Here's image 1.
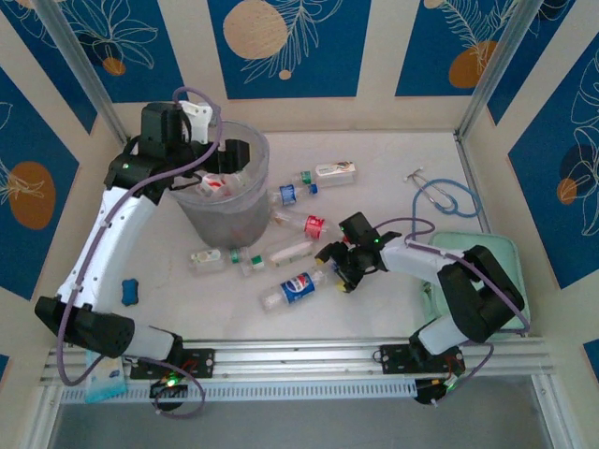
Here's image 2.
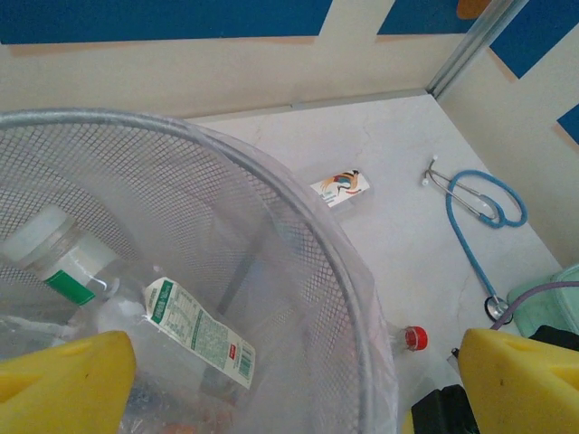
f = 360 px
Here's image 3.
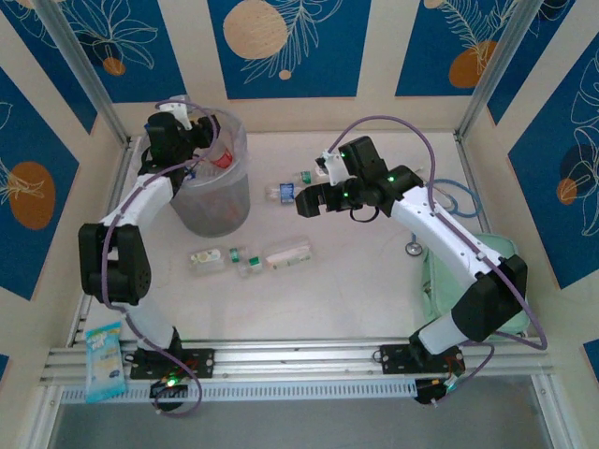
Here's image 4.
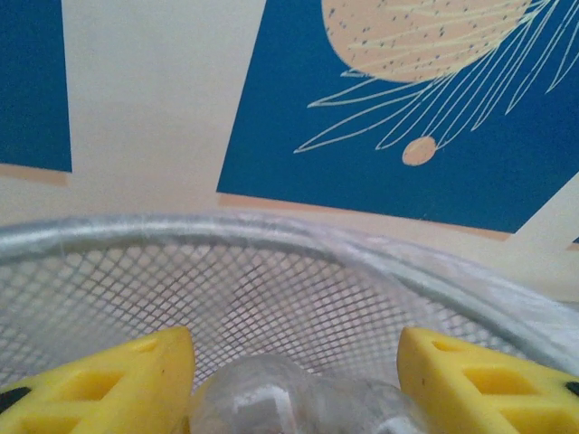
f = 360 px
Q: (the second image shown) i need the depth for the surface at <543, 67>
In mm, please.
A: The surface at <543, 67> sits about 670 millimetres away.
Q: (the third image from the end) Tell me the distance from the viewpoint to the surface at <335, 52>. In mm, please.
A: 617 millimetres.
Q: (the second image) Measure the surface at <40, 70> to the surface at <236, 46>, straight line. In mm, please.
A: About 251 millimetres, straight-line.
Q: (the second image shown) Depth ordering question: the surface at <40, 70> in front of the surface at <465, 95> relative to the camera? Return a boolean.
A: true
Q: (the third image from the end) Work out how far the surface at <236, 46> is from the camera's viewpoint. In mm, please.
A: Depth: 516 millimetres.
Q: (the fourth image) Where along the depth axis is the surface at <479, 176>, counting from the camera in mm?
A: Roughly 401 millimetres from the viewpoint.
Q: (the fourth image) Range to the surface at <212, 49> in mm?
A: Depth: 256 millimetres.
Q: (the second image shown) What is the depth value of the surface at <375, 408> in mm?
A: Around 153 millimetres.
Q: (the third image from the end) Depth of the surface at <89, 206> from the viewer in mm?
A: It's 238 millimetres away.
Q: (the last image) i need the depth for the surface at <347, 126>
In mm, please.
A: It's 323 millimetres away.
